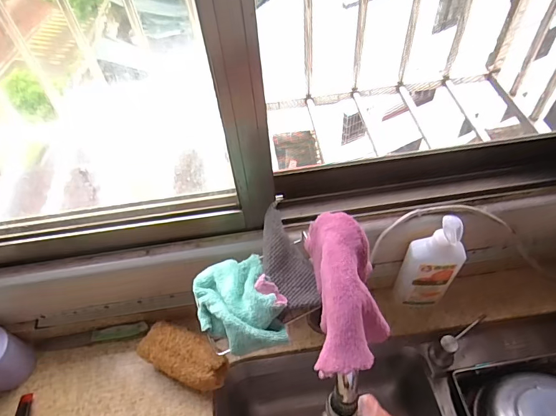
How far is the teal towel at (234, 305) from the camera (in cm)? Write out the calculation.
Endpoints: (227, 259), (255, 351)
Physical span ~ 12.3 cm
Span in the image = sqrt((255 - 227)**2 + (351 - 259)**2) = 96 px
Focal length ~ 400 px
Distance from the camera = focal length * physical span / span in the image = 400 * 12.3 / 96 = 51.2 cm
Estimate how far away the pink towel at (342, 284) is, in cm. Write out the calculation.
Endpoints: (341, 211), (352, 371)
Physical span ~ 16.4 cm
Span in the image = sqrt((352 - 341)**2 + (371 - 211)**2) = 160 px
Distance from the camera = focal length * physical span / span in the image = 400 * 16.4 / 160 = 41.0 cm
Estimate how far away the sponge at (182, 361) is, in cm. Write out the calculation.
Endpoints: (142, 338), (224, 382)
Physical span ~ 15.5 cm
Span in the image = sqrt((224 - 142)**2 + (382 - 338)**2) = 93 px
Distance from the camera = focal length * physical span / span in the image = 400 * 15.5 / 93 = 66.7 cm
